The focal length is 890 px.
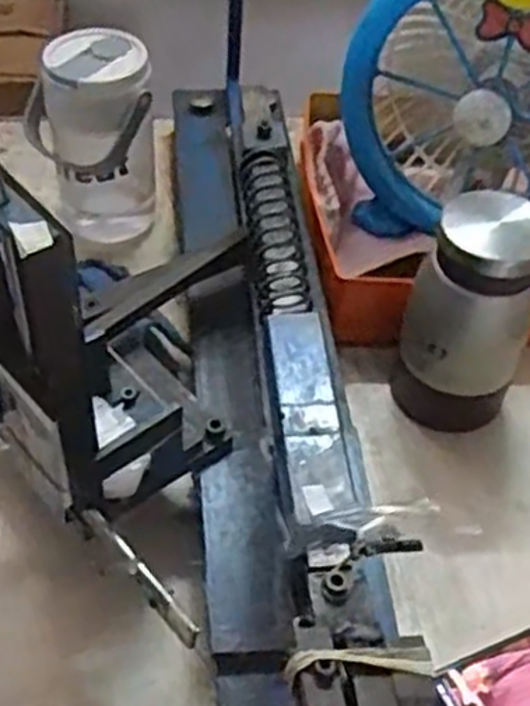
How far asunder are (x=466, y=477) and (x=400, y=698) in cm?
28.7

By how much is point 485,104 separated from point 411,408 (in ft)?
0.730

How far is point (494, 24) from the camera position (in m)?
0.637

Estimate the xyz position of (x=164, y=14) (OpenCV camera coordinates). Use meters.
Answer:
(-0.138, -0.457, 1.209)

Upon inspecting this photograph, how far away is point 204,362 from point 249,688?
8.85 inches

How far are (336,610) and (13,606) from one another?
24.3 centimetres

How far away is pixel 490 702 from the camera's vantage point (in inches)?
19.23

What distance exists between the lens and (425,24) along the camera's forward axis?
0.746 m

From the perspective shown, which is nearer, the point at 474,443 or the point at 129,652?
the point at 129,652

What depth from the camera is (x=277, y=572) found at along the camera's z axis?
485 millimetres

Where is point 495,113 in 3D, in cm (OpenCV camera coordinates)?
(16.4, -17.0, 64.6)

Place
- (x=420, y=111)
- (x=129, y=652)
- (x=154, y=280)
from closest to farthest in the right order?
(x=129, y=652) → (x=154, y=280) → (x=420, y=111)

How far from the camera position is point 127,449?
46.1 cm

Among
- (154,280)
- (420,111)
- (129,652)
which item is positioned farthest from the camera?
(420,111)

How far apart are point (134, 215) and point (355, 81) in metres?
0.208

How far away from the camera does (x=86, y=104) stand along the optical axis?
2.102 feet

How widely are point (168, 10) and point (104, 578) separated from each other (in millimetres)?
902

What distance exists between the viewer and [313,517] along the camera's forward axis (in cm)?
37.8

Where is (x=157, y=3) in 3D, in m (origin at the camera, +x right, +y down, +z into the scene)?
(-0.145, -0.465, 1.191)

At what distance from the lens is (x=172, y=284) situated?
595 mm

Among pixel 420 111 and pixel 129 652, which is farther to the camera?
pixel 420 111

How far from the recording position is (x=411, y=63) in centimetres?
77.1
